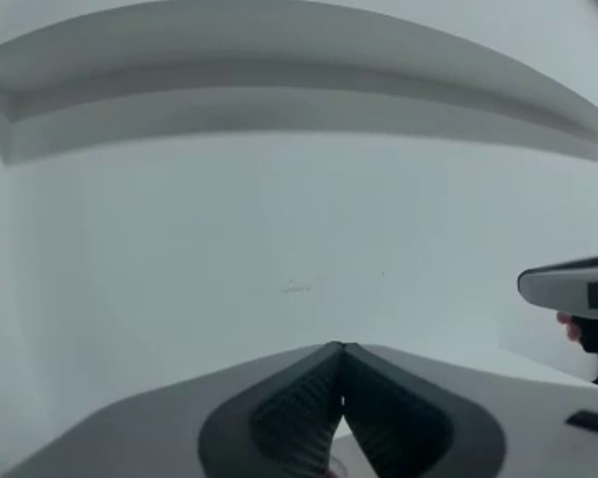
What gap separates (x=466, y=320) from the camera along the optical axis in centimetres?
51.8

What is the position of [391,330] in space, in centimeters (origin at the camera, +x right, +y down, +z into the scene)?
(18.6, 19.0, 48.1)

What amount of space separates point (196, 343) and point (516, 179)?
874 millimetres

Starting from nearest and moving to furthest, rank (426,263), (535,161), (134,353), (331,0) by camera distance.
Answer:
(331,0) → (134,353) → (426,263) → (535,161)

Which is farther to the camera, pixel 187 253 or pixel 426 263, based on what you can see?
pixel 426 263

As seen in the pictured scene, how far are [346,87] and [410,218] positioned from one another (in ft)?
0.980

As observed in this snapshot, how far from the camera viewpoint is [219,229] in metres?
0.421

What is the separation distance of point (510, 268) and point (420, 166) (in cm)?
39.9

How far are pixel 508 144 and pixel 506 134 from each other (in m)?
0.031

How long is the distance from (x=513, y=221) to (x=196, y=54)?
840mm

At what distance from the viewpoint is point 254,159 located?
427 mm

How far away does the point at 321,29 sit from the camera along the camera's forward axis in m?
0.334

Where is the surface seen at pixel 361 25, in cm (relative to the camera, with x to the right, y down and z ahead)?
(9.4, -34.9, 32.4)

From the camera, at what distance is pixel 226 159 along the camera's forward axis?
1.374 ft

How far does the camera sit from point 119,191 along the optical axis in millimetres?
389

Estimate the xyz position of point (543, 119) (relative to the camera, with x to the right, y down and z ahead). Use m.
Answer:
(0.840, -0.411, 0.578)

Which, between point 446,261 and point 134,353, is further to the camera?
point 446,261

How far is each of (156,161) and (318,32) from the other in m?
0.348

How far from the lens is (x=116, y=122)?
1.250ft

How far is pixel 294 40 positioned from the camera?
364 millimetres

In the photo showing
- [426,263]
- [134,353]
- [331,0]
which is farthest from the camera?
[426,263]

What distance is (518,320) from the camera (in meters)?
0.559

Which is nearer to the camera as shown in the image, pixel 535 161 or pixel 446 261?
pixel 446 261
